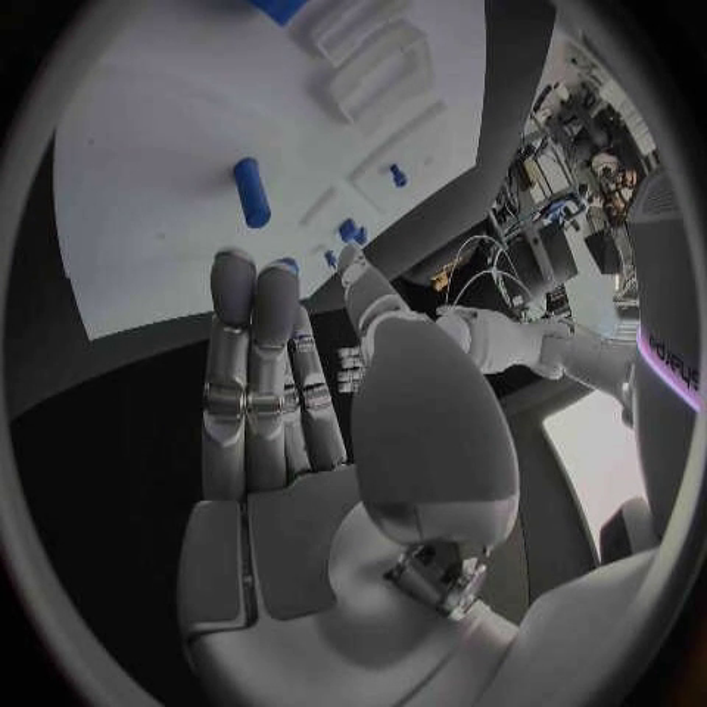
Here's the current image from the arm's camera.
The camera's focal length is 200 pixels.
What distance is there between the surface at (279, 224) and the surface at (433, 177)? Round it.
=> 0.21 m
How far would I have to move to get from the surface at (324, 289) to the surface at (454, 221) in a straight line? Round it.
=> 0.37 m
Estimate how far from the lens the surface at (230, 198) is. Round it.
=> 0.12 m
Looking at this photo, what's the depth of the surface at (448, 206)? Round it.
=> 0.34 m
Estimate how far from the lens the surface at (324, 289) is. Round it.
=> 0.45 m
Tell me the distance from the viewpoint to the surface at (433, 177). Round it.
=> 0.22 m
